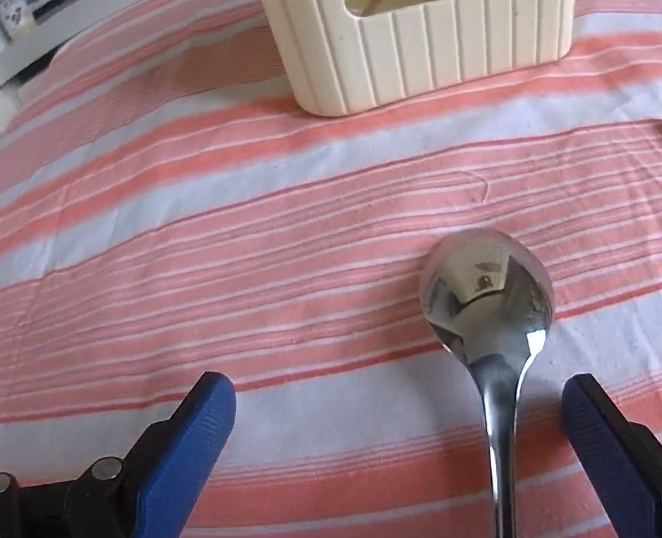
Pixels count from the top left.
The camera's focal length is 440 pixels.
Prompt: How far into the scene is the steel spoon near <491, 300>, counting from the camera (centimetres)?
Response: 11.4 centimetres

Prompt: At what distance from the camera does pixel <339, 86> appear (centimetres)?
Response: 19.1 centimetres

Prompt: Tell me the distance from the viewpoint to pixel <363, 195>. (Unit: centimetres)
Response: 16.9 centimetres

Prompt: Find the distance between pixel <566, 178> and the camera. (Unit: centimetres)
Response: 14.9 centimetres

